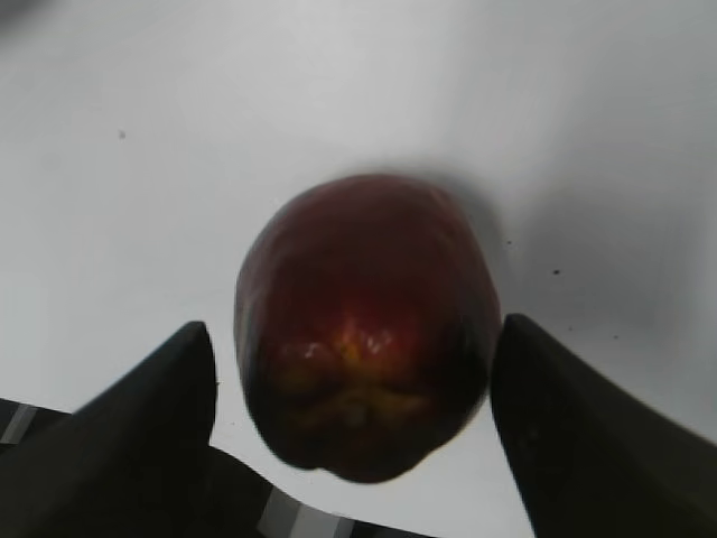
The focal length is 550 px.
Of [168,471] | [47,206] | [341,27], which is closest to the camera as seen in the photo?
[168,471]

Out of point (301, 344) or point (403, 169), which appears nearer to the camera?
point (301, 344)

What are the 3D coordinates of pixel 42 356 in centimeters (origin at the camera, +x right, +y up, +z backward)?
(-13.3, -4.5, -23.1)

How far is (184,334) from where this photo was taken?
107 millimetres

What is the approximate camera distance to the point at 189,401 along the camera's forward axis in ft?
0.331

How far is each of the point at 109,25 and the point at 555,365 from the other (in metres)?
0.160

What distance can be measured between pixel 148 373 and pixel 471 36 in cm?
11.9

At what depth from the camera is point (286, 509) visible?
0.238 metres

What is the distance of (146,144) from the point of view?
183 millimetres

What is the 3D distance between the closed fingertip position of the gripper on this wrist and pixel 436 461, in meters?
0.109

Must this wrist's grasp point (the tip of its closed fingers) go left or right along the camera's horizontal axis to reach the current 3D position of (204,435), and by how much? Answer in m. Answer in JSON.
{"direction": "left", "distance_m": 0.030}

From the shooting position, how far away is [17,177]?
19.8cm

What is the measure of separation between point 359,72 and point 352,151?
2.4 centimetres

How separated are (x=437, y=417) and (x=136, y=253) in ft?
0.453

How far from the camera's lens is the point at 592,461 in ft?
0.264

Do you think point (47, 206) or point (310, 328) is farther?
point (47, 206)

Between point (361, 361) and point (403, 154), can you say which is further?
point (403, 154)

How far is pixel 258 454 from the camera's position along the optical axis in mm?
228

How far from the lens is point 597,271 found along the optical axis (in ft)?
0.559

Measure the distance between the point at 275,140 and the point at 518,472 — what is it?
11.7 cm

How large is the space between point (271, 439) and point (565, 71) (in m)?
0.120

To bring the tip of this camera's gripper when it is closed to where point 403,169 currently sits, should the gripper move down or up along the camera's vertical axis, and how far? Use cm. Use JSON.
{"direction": "up", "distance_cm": 5.0}

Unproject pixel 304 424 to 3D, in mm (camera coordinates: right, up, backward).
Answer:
(-11, -34, -106)

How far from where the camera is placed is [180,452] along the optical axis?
9.7cm

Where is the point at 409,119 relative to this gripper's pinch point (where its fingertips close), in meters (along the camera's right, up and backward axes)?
(0.016, 0.064, -0.042)

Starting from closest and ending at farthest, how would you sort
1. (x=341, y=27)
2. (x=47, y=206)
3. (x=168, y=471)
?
1. (x=168, y=471)
2. (x=341, y=27)
3. (x=47, y=206)

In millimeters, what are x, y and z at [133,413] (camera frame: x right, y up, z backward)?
(-33, -24, -81)
